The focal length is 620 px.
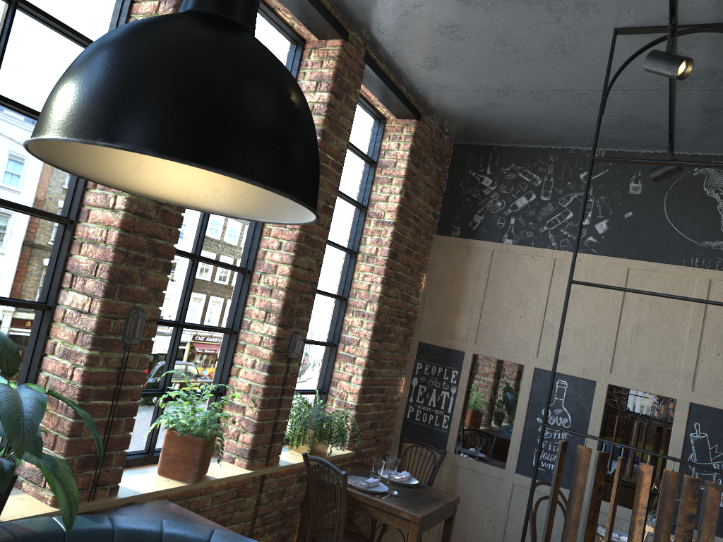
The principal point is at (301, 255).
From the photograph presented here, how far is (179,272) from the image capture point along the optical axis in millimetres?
3029

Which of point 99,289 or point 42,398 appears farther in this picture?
point 99,289

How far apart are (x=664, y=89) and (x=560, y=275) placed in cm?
154

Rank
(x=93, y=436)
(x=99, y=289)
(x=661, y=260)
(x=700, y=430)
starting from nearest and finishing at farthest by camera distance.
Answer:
(x=93, y=436), (x=99, y=289), (x=700, y=430), (x=661, y=260)

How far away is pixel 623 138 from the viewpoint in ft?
14.2

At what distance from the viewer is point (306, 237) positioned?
3.42 metres

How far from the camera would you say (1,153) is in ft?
7.14

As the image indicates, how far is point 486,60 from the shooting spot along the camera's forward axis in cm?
359

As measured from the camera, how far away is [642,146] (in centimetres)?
438

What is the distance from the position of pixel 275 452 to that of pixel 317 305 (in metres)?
1.10

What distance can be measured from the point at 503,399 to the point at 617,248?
136 cm

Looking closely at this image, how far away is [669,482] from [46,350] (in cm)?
256

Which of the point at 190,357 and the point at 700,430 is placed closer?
the point at 190,357

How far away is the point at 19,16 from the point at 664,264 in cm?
412

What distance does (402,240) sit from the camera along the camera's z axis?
14.9ft

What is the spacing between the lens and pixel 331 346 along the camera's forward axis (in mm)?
4401

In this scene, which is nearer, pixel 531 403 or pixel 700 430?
pixel 700 430

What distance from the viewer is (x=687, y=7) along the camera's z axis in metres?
2.69

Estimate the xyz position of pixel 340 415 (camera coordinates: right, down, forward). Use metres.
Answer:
(0.27, 1.12, 4.36)

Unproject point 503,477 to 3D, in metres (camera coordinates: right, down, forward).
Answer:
(1.46, 1.61, 4.49)

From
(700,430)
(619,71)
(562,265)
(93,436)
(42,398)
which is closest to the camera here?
(42,398)

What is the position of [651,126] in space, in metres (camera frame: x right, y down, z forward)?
(2.25, -0.83, 4.01)

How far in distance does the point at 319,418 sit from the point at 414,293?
1.52 m
